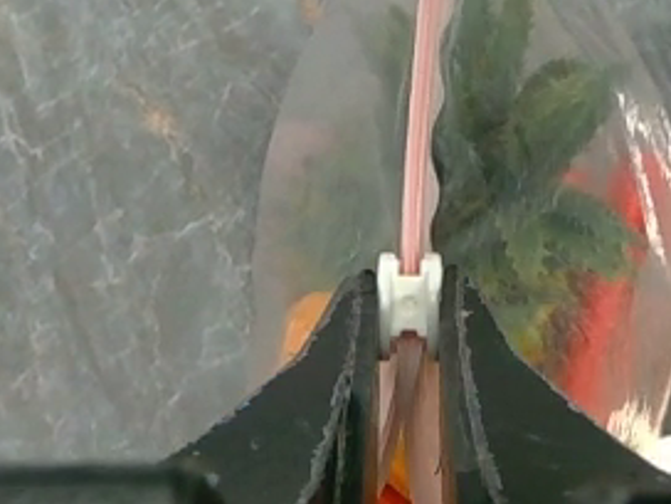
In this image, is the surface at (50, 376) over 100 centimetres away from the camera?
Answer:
no
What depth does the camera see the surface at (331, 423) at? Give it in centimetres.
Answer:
9.1 centimetres
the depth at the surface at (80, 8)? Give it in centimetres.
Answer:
54.3 centimetres
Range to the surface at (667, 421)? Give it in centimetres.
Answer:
40.9 centimetres
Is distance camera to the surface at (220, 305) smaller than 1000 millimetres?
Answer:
yes
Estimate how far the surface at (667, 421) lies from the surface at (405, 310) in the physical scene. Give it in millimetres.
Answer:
311 millimetres
